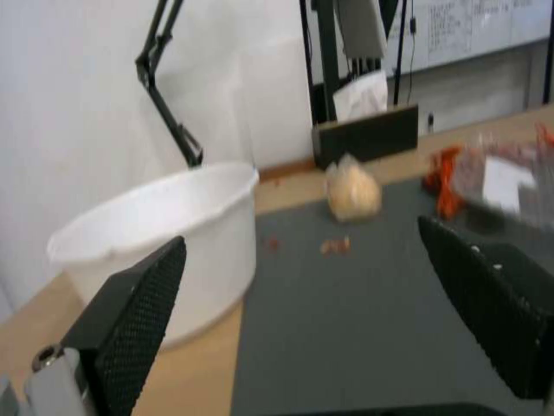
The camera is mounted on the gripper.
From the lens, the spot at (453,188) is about 13 inches away.
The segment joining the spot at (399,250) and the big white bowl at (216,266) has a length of 8 inches.
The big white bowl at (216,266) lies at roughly 10 inches from the camera.
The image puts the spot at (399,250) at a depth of 12 inches.
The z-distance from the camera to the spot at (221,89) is 26 inches.
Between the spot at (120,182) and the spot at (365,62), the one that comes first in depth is the spot at (120,182).
